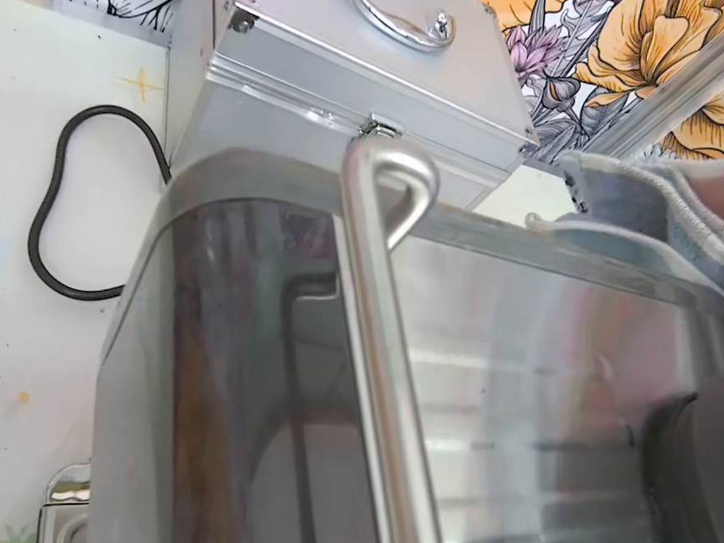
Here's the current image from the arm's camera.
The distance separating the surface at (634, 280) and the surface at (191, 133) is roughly 0.318 meters.
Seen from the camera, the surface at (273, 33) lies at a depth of 0.349 meters.
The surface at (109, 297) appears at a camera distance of 0.365 meters.
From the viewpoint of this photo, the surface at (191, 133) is 0.398 meters away.
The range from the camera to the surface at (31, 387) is 0.316 meters.
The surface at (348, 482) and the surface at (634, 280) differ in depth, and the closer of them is the surface at (348, 482).
